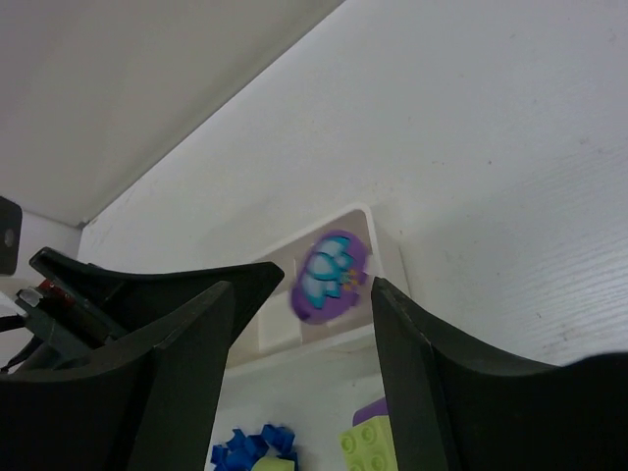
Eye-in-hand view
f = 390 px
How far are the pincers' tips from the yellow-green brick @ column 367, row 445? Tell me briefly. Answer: The yellow-green brick @ column 367, row 445 lies roughly 132 mm from the fingertips.
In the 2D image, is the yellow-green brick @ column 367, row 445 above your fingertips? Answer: No.
